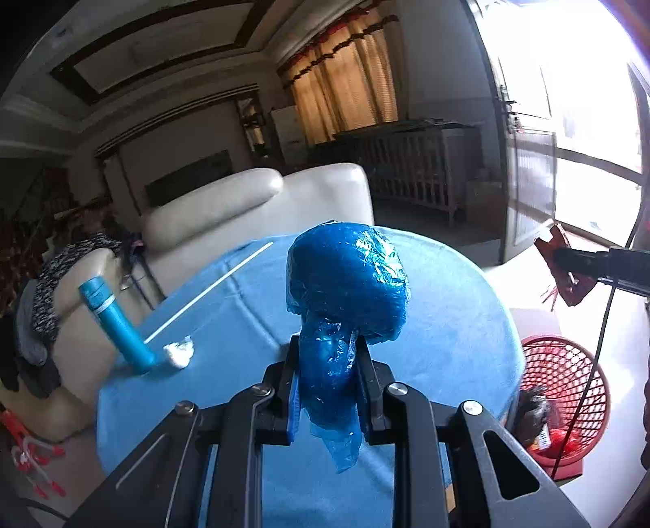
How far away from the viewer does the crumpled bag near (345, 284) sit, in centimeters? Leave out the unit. 10.2
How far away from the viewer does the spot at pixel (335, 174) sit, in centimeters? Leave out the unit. 91.2
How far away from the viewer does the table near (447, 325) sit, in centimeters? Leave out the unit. 34.5
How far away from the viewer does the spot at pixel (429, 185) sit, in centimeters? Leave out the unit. 183.9
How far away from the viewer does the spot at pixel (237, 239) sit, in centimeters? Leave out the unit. 81.8
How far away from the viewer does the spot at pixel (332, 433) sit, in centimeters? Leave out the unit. 10.1
